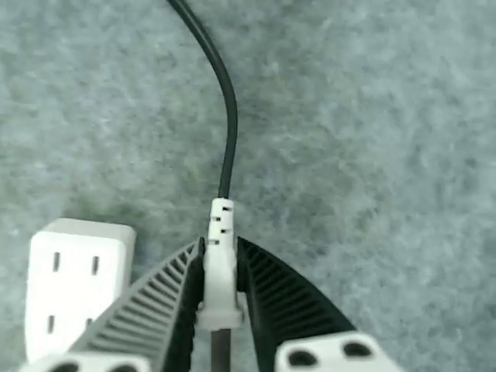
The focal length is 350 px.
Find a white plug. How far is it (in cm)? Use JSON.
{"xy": [219, 311], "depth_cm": 10.3}
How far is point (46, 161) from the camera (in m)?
0.13
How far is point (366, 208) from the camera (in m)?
0.15
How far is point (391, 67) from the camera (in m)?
0.15
